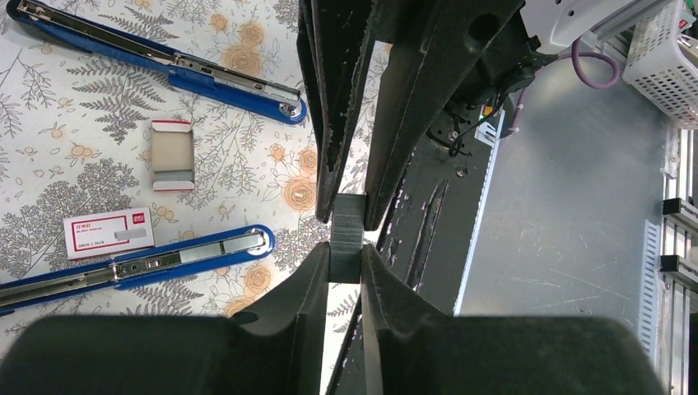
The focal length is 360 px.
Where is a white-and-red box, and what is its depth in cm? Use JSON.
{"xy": [112, 232], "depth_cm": 32.6}
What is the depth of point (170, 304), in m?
0.341
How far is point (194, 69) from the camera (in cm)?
36.9
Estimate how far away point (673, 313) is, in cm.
60.2
